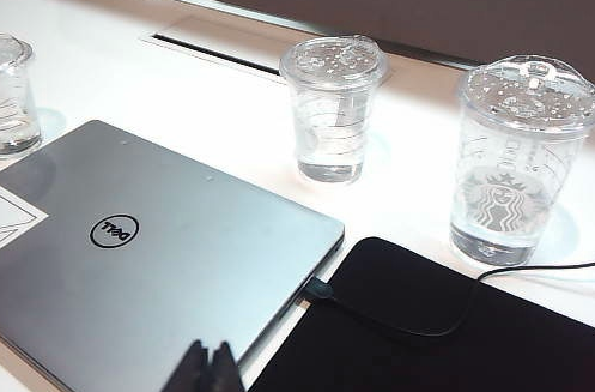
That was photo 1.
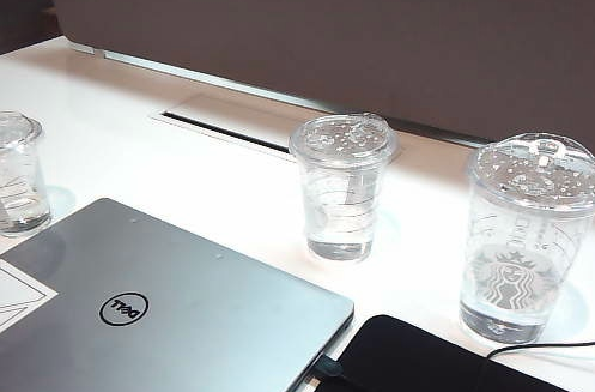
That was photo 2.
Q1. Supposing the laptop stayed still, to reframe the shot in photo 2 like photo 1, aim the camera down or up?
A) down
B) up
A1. A) down

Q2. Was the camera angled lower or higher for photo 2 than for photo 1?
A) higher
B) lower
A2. A) higher

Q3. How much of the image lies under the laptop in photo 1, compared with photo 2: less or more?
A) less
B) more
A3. B) more

